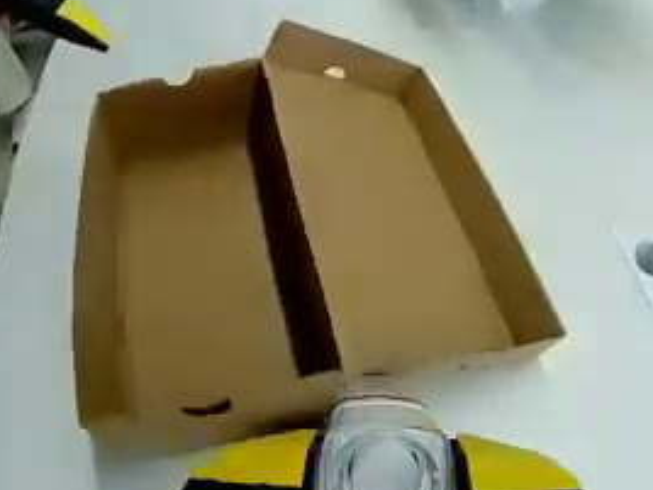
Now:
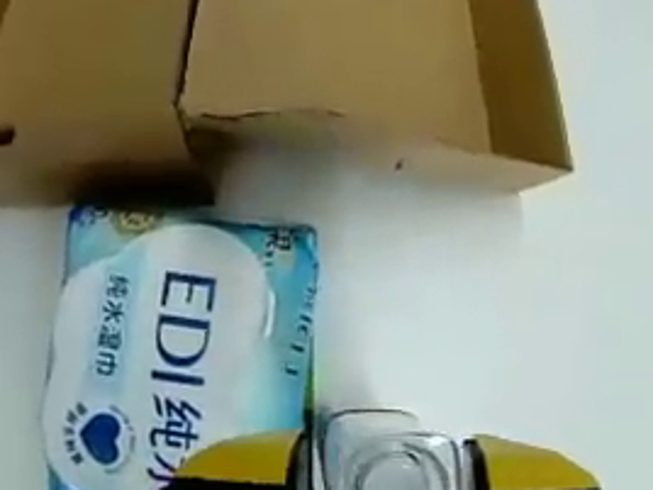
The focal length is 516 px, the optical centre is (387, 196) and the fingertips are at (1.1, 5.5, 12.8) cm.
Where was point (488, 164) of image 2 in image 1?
[516, 351]
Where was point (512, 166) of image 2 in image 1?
[530, 347]
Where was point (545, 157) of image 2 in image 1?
[548, 333]
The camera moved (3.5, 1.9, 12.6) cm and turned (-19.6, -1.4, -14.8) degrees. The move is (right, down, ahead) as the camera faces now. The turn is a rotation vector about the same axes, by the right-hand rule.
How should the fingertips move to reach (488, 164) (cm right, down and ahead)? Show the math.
In image 1: (516, 351)
Lens distortion: too large to triangulate
Depth by eye ≈ 19.3 cm
Right of the camera = (x - centre x) * depth / focal length = (488 - 387) * 19.3 / 516 = 3.8 cm
Down from the camera = (y - centre y) * depth / focal length = (164 - 196) * 19.3 / 516 = -1.2 cm
Offset = (right, down, depth) - fingertips = (3.8, -1.2, 19.3) - (1.1, 5.5, 12.8) = (2.7, -6.7, 6.5) cm
Between the fingers? no
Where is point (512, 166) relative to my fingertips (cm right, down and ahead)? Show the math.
In image 1: (530, 347)
Lens distortion: too large to triangulate
Depth by eye ≈ 19.8 cm
Right of the camera = (x - centre x) * depth / focal length = (512 - 387) * 19.8 / 516 = 4.8 cm
Down from the camera = (y - centre y) * depth / focal length = (166 - 196) * 19.8 / 516 = -1.2 cm
Offset = (right, down, depth) - fingertips = (4.8, -1.2, 19.8) - (1.1, 5.5, 12.8) = (3.7, -6.7, 7.0) cm
Between the fingers? no
